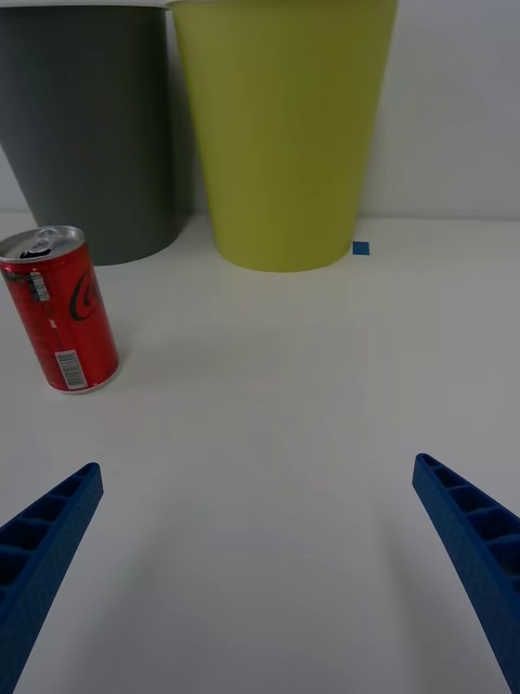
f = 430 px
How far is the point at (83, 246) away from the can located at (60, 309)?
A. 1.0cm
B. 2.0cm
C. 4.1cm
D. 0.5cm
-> C.
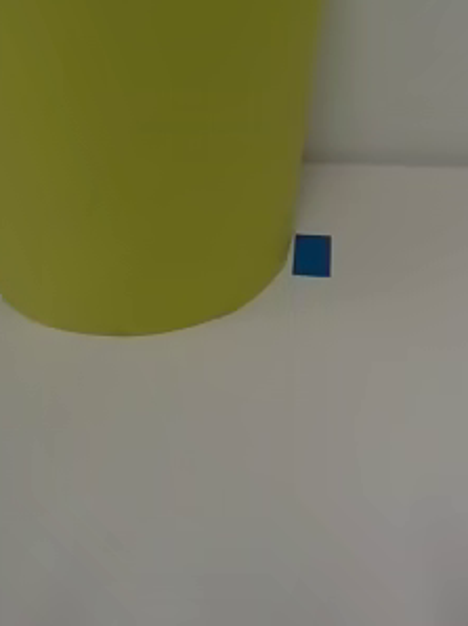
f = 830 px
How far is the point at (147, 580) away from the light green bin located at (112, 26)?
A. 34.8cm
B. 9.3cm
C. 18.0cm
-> C.
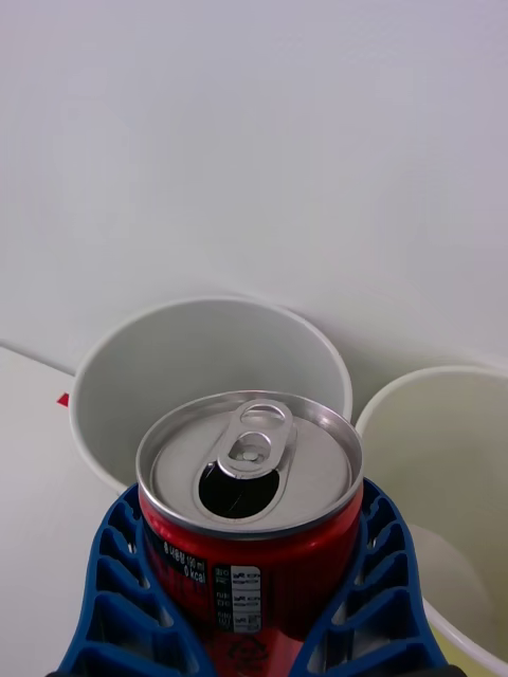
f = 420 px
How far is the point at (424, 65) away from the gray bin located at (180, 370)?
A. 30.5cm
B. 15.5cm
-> A.
